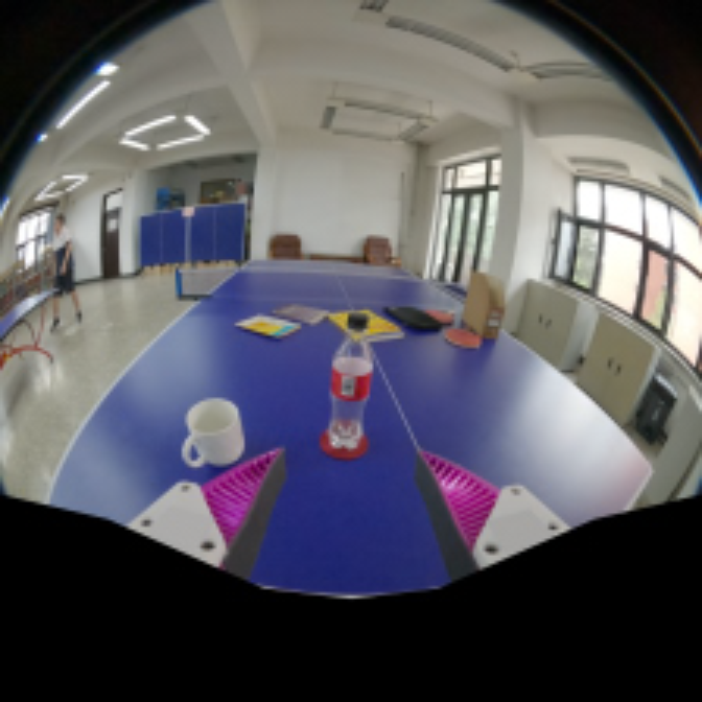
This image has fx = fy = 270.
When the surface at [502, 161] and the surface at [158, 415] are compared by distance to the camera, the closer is the surface at [158, 415].
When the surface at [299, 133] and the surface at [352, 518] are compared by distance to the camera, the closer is the surface at [352, 518].
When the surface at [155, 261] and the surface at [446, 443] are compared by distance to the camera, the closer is the surface at [446, 443].
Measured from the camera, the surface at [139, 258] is 5.66 meters away.
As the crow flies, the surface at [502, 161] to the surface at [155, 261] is 7.72 meters.
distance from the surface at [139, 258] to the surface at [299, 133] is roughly 5.49 meters
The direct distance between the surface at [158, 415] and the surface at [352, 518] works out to 0.45 meters.
